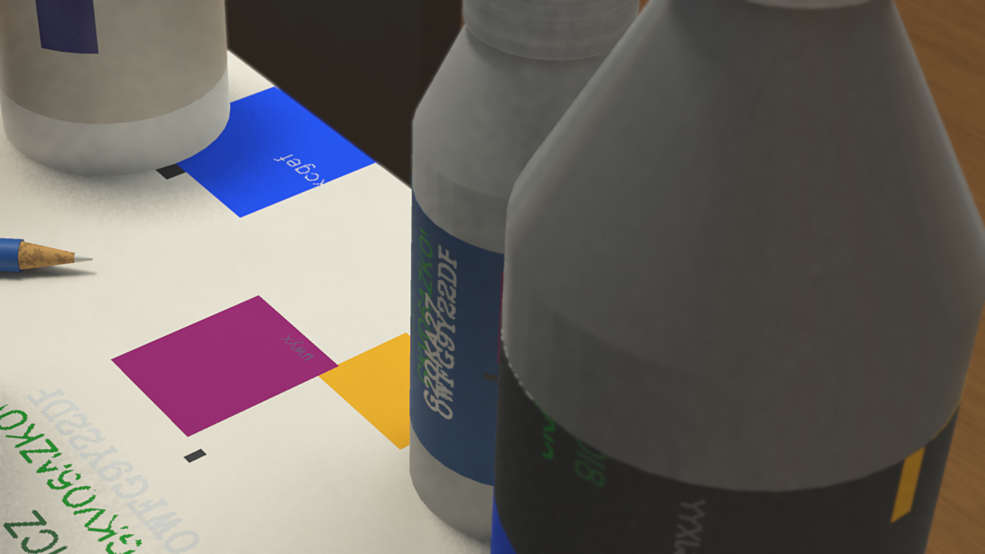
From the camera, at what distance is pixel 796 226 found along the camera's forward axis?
219 mm

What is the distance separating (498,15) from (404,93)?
1094mm

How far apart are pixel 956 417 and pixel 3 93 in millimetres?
292

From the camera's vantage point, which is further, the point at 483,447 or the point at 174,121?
the point at 174,121

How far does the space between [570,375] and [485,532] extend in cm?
14.1

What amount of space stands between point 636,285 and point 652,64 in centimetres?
2.6

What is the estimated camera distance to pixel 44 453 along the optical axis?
387mm

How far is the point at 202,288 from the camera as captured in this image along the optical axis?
1.419ft

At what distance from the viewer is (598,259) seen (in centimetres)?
22.8

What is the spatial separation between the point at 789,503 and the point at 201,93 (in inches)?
10.54

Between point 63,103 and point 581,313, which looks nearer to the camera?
point 581,313

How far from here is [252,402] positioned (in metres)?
0.402

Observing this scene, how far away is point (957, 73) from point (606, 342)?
2039 mm

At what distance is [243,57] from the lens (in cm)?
158.0

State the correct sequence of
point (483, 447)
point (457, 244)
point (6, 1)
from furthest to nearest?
point (6, 1), point (483, 447), point (457, 244)

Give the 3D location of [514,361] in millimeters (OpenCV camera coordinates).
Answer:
(3, 11, 249)

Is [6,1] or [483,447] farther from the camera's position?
[6,1]

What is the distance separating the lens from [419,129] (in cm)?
33.5

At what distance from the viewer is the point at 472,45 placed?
32.3 cm

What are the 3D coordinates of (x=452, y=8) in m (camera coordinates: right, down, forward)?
(-0.028, -0.192, 1.361)

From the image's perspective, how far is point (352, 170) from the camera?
473 millimetres

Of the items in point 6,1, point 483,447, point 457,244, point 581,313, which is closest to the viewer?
point 581,313

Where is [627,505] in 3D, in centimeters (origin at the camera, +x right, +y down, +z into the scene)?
(1.7, 2.9, 24.0)
